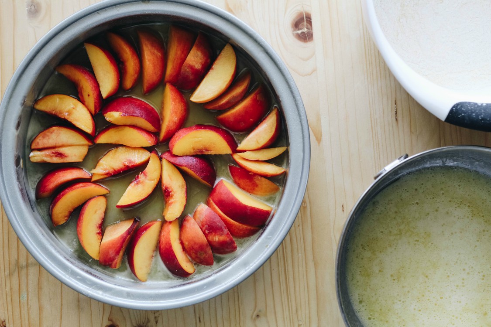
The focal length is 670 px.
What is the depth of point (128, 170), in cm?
66.7
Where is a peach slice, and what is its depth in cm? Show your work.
Pixel: (202, 141)
Opposite edges: (169, 141), (235, 141)
Span in pixels = 235 - 169 = 66 px
Actual span ≈ 6.4 cm
Depth = focal length · actual span / span in pixels = 670 · 6.4 / 66 = 65.0 cm
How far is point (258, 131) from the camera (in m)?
0.65
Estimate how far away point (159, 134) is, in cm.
66.9
